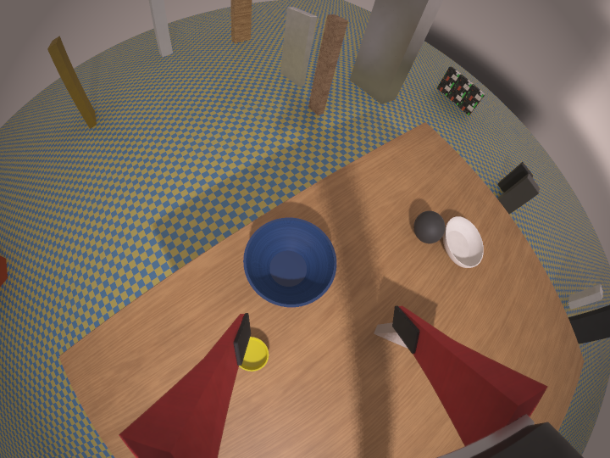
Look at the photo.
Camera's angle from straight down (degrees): 25
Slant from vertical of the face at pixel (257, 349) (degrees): 89
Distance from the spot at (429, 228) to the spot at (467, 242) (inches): 6.3
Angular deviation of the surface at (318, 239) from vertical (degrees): 31
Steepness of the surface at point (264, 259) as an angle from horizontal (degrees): 50
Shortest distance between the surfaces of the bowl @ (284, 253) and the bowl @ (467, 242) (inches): 9.9
